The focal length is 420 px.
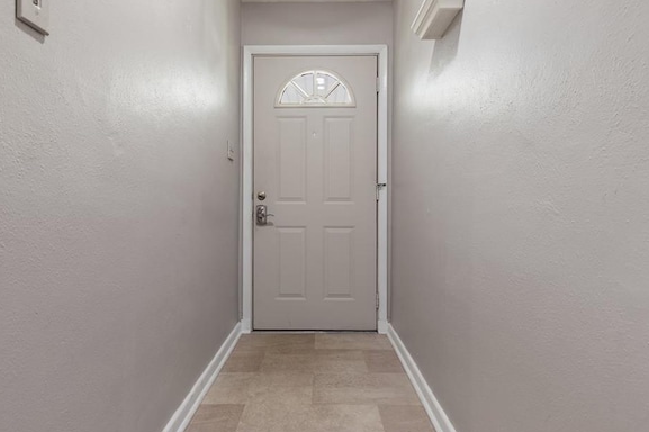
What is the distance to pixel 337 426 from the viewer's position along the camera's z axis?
1807 mm

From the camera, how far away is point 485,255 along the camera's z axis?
1.35 meters

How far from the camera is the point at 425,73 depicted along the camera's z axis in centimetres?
210

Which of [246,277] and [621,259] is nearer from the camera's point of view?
[621,259]

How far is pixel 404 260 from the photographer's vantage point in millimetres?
2631

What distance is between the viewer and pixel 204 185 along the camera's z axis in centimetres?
209

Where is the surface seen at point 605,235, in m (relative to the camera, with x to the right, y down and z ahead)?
(0.51, 0.04, 0.79)

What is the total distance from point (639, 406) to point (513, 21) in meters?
0.95

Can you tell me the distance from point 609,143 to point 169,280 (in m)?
1.43

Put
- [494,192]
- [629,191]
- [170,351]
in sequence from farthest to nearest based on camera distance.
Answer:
[170,351] → [494,192] → [629,191]

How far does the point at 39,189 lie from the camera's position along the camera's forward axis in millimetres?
842

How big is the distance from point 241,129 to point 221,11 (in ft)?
2.72

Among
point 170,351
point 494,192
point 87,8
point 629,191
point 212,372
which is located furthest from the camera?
point 212,372

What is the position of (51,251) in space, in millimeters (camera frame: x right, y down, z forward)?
(-580, 75, 879)

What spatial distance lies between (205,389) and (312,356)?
75cm

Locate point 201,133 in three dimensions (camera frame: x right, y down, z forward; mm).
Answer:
(-598, -403, 2038)

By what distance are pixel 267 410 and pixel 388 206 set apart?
1658mm

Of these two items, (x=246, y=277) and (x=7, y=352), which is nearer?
(x=7, y=352)

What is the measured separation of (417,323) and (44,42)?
1.97 metres

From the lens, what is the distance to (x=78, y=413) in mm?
993

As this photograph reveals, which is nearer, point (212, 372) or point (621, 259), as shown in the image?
point (621, 259)

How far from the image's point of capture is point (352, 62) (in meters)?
3.10

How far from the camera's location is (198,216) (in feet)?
6.52
